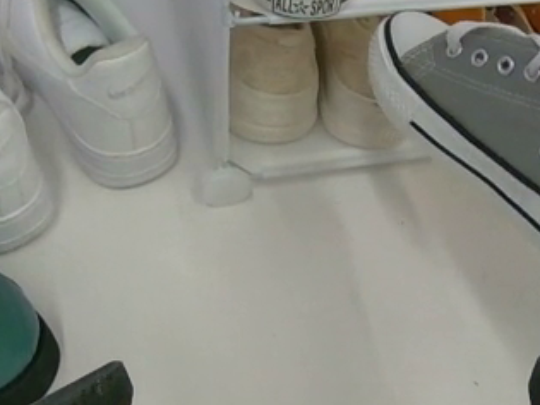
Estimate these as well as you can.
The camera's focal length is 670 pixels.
How far away does point x=14, y=52 sit from the point where this was shot, in cm? Answer: 50.4 cm
Please tell me the depth of point x=33, y=273 as seen from the camera. Report lengths in cm. Answer: 47.1 cm
Estimate the real-world distance between point x=254, y=284 and point x=515, y=251. Report lengths in cm. Answer: 20.4 cm
For point x=127, y=364 and point x=247, y=223, whose distance to the camera is larger? Answer: Point x=247, y=223
